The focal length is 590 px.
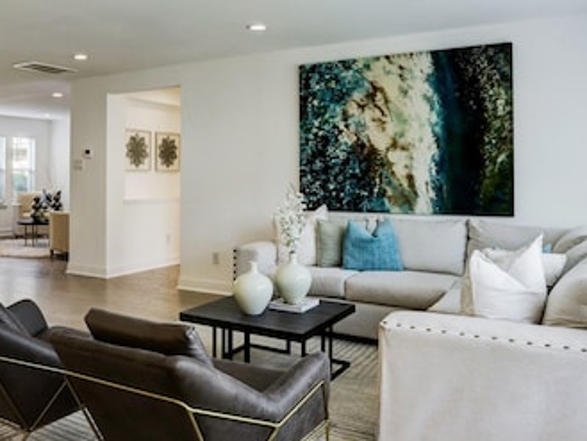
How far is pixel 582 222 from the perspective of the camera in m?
4.97

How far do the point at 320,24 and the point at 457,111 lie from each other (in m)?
1.40

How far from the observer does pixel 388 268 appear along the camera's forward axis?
196 inches

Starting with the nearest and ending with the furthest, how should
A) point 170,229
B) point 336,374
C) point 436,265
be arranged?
point 336,374
point 436,265
point 170,229

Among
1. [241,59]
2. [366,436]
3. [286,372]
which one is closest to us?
[286,372]

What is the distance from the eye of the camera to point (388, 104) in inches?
215

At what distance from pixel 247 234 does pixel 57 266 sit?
10.8ft

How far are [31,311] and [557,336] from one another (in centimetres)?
260

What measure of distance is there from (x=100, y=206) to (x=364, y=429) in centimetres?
502

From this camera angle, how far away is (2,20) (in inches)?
171

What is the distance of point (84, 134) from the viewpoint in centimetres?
717

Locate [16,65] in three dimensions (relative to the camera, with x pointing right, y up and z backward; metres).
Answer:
(-3.12, 1.75, -6.14)

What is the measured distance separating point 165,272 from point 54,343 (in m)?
5.93

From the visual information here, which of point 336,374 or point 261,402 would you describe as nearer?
point 261,402

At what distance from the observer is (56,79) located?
723 centimetres

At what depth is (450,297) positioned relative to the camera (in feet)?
13.7

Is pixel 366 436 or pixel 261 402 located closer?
pixel 261 402

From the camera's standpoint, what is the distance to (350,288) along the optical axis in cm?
470

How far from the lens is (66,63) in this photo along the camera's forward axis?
6.15 m

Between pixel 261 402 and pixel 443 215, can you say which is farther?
pixel 443 215

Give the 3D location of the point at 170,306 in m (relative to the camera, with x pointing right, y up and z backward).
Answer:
(-1.22, -0.84, -5.73)

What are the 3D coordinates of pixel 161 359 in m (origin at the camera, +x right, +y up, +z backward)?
(-0.39, -0.40, -1.69)

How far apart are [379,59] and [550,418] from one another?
3.83m
